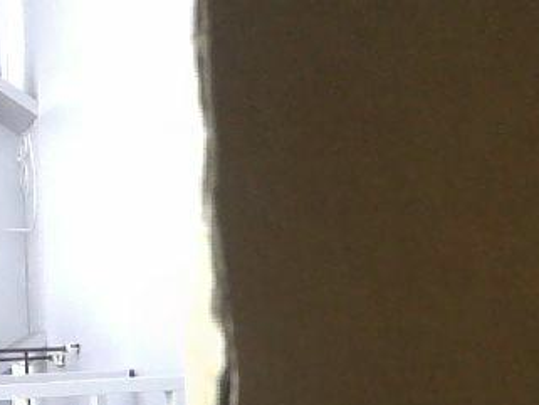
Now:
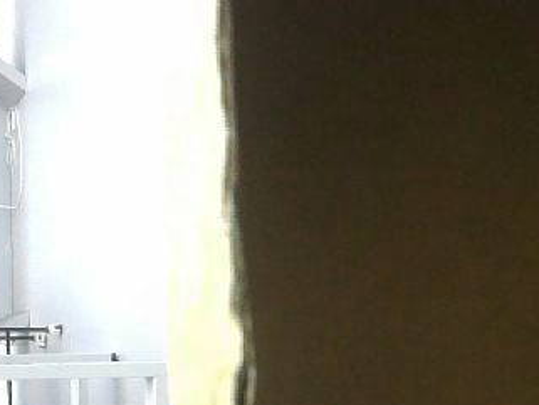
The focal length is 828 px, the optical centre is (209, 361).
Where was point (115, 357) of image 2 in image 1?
[132, 372]
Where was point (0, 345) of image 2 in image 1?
[18, 366]
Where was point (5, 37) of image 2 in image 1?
[16, 64]
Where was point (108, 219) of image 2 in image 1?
[121, 237]
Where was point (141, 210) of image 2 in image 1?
[154, 227]
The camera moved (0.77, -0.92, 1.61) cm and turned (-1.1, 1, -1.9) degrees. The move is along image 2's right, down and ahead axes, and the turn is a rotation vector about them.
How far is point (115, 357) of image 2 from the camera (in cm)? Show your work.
In image 1: (132, 372)
Lens distortion: small
Corrected for the turn = (132, 372) rotated by (1.1, -1, 1.9) degrees = (117, 353)
Disparity in y = 353 - 357 = -4 px, too small to triangulate
Depth by eye ≈ 283.1 cm
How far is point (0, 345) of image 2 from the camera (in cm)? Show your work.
In image 1: (18, 366)
Lens distortion: small
Corrected for the turn = (18, 366) rotated by (1.1, -1, 1.9) degrees = (3, 343)
Disparity in x = 3 - 0 = 3 px, too small to triangulate
Depth by eye ≈ 361.2 cm
